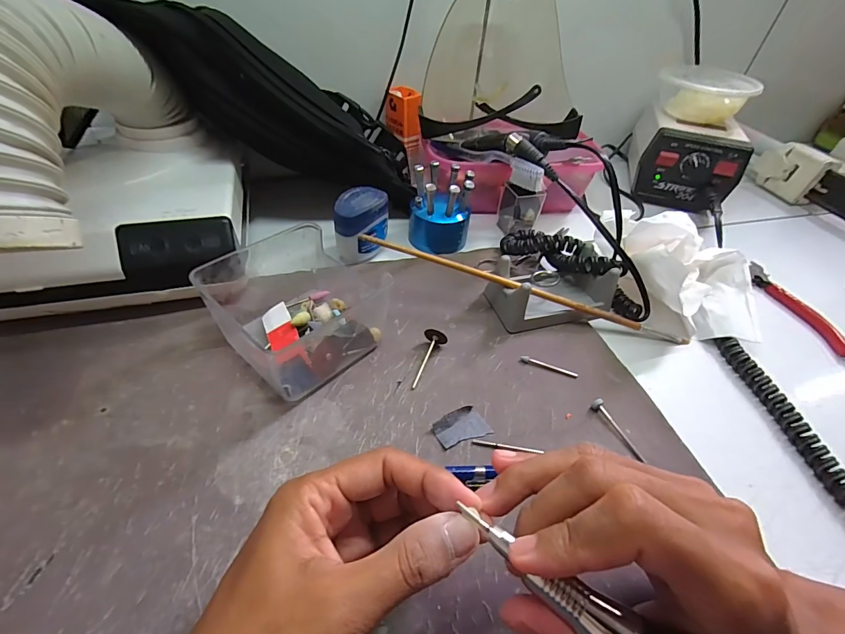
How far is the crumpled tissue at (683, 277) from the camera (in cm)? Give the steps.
Opposite edges: (629, 223), (760, 340)
True size ≈ 14.9 cm
Size in pixels = √((760 - 629)² + (340 - 223)²) = 176 px
Focal length ≈ 410 px
Distance from the camera = focal length · true size / size in pixels = 410 · 14.9 / 176 = 34.7 cm
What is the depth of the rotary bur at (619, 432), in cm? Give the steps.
Opposite edges: (596, 398), (641, 462)
True size ≈ 5.1 cm
Size in pixels = √((641 - 596)² + (462 - 398)²) = 78 px
Distance from the camera = focal length · true size / size in pixels = 410 · 5.1 / 78 = 26.8 cm
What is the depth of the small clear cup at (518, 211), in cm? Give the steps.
Opposite edges: (519, 186), (506, 234)
True size ≈ 5.1 cm
Size in pixels = √((519 - 506)² + (234 - 186)²) = 50 px
Distance from the camera = focal length · true size / size in pixels = 410 · 5.1 / 50 = 41.8 cm
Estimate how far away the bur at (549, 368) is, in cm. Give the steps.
Opposite edges: (519, 358), (578, 376)
True size ≈ 4.5 cm
Size in pixels = √((578 - 519)² + (376 - 358)²) = 62 px
Distance from the camera = focal length · true size / size in pixels = 410 · 4.5 / 62 = 29.8 cm
